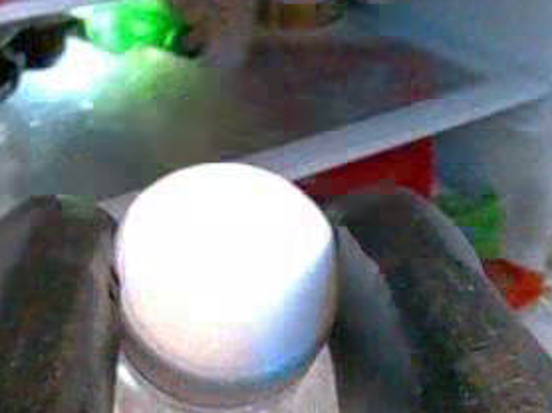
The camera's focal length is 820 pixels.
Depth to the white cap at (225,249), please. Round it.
9 centimetres from the camera.
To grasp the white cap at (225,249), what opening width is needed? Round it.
Close to 2 centimetres.
